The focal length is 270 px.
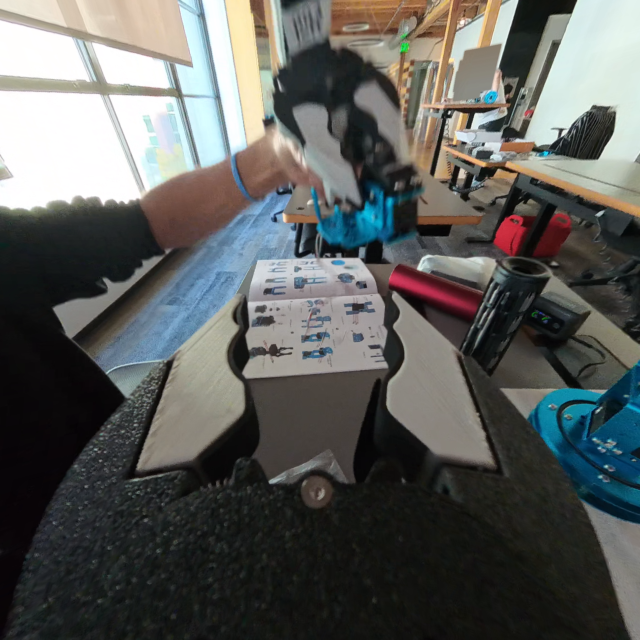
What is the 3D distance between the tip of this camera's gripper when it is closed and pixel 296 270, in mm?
544

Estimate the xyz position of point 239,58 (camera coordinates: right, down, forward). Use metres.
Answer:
(-1.084, -3.517, 3.616)

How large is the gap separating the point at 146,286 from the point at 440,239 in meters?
2.70

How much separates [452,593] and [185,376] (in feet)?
0.26

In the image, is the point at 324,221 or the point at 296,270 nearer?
the point at 324,221

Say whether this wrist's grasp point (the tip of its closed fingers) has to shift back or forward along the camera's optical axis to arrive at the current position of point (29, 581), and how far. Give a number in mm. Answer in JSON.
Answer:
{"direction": "back", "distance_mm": 108}

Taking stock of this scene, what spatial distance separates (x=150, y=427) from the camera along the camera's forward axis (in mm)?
67

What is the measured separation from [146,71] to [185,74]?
81.9cm

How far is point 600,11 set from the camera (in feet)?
12.48

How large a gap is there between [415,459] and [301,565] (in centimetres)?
3.5

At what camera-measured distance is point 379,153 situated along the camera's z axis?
0.17 metres

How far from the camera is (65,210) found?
0.32 metres

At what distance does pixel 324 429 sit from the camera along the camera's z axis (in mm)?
356

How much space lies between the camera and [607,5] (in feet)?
12.19

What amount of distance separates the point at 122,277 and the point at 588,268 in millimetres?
2907

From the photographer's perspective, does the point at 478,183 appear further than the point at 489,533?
Yes

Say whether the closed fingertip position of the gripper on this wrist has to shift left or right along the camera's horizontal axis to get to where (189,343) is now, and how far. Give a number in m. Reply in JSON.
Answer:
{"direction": "left", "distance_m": 0.046}

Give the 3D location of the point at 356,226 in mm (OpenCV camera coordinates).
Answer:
(25, -64, 183)

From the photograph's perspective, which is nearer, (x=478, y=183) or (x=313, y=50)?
(x=313, y=50)

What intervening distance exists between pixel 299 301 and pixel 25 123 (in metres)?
2.23

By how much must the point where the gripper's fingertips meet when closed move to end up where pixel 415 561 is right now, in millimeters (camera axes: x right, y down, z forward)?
(16, 54, -109)

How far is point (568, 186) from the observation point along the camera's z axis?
1359mm

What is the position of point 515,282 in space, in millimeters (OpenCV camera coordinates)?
(229, -44, 314)

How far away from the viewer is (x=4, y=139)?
1463 millimetres

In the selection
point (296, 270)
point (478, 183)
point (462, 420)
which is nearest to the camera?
point (462, 420)

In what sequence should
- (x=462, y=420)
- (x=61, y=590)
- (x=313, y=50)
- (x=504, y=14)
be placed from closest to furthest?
(x=61, y=590), (x=462, y=420), (x=313, y=50), (x=504, y=14)

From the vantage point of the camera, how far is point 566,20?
456.7 centimetres
